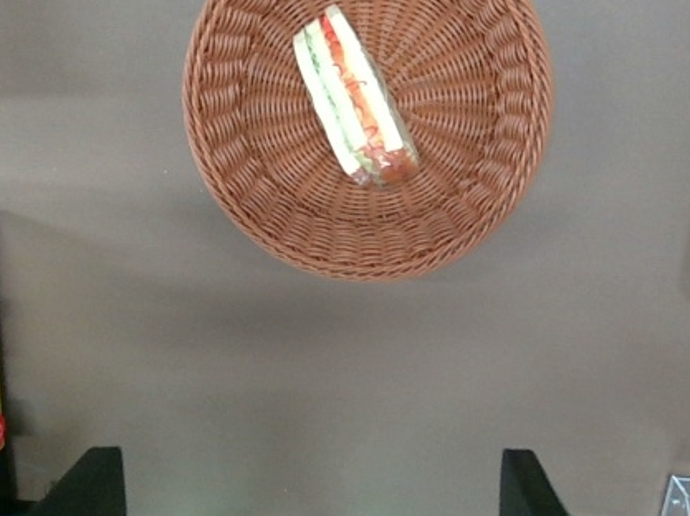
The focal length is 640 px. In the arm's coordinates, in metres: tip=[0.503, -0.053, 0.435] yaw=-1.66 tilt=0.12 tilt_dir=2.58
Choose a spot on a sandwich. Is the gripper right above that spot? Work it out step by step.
Sandwich: pixel (353, 96)
Spot straight below the gripper: (374, 184)
Error right in the image ≈ -0.012 m
Error up in the image ≈ 0.078 m
Image right, in the arm's axes = (cos(yaw), sin(yaw)) = (cos(-1.66), sin(-1.66)) = (-0.089, -0.996)
Image up, in the arm's axes = (-sin(yaw), cos(yaw)) = (0.996, -0.089)
Move = error right * image right + error up * image up = -0.012 * (-0.089, -0.996) + 0.078 * (0.996, -0.089) = (0.079, 0.005) m
Goal = tip + move = (0.503, -0.053) + (0.079, 0.005) = (0.582, -0.048) m
Distance to move = sqrt(0.079^2 + 0.005^2) = 0.079 m
Lined up (within 0.02 m)? 0.079 >= 0.02, so no
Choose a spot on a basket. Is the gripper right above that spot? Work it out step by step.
Basket: pixel (247, 146)
Spot straight below the gripper: (374, 184)
Error right in the image ≈ -0.111 m
Error up in the image ≈ 0.033 m
Image right, in the arm's axes = (cos(yaw), sin(yaw)) = (cos(-1.66), sin(-1.66)) = (-0.089, -0.996)
Image up, in the arm's axes = (-sin(yaw), cos(yaw)) = (0.996, -0.089)
Move = error right * image right + error up * image up = -0.111 * (-0.089, -0.996) + 0.033 * (0.996, -0.089) = (0.043, 0.108) m
Goal = tip + move = (0.503, -0.053) + (0.043, 0.108) = (0.546, 0.055) m
Distance to move = sqrt(0.043^2 + 0.108^2) = 0.116 m
Lined up (within 0.02 m)? 0.116 >= 0.02, so no
